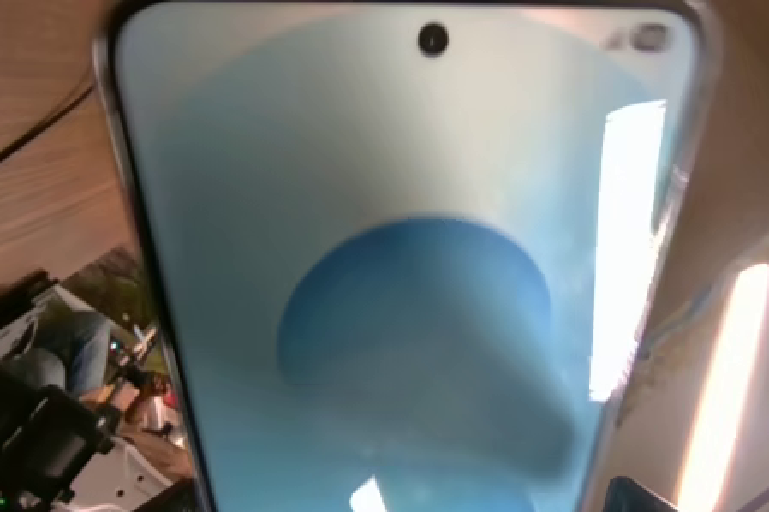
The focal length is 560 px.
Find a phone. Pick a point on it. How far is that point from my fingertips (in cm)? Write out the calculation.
Where the fingertips would meet: pixel (403, 506), depth ≈ 9.5 cm
Phone: pixel (398, 160), depth ≈ 7.0 cm
Forward = object depth - fingertip depth = 7.0 - 9.5 = -2.5 cm
Right of the fingertips ≈ 0.0 cm
Down from the fingertips ≈ -5.3 cm
Total distance = √(forward² + right² + down²) = √((-2.5)² + 0.0² + (-5.3)²) = 5.9 cm
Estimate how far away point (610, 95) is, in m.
0.067
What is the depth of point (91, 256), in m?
0.694
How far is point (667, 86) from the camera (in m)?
0.066
